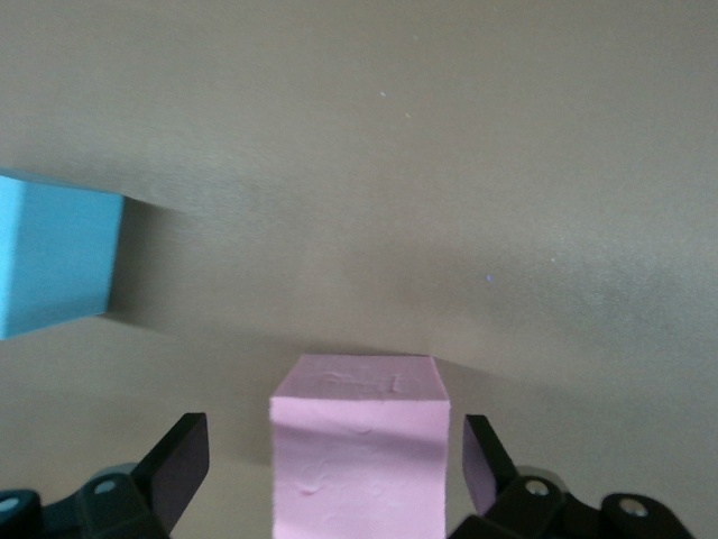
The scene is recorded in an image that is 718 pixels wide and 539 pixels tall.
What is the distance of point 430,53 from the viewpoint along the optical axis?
7.59 inches

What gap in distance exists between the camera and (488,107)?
19.3cm

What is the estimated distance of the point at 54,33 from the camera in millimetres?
203

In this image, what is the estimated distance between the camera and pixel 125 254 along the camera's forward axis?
0.211 meters

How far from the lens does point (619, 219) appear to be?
194 mm

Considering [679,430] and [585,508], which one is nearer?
[585,508]

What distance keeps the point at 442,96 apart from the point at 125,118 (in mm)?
149

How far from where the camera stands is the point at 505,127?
0.194 m

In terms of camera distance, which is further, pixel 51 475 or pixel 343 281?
pixel 51 475

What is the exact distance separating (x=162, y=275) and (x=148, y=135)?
67 mm

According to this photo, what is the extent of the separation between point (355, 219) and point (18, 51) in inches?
7.04

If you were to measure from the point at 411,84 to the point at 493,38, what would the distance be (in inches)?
1.60

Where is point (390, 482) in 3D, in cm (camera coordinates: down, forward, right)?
(7.2, 15.1, 1.0)

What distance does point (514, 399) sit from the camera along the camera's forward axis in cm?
20.4

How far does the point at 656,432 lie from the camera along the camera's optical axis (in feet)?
0.660

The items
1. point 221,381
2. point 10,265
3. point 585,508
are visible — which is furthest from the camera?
point 221,381

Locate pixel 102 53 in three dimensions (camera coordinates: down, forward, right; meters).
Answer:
(-0.104, 0.203, -0.122)

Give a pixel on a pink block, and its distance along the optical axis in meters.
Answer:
(359,448), 0.150 meters
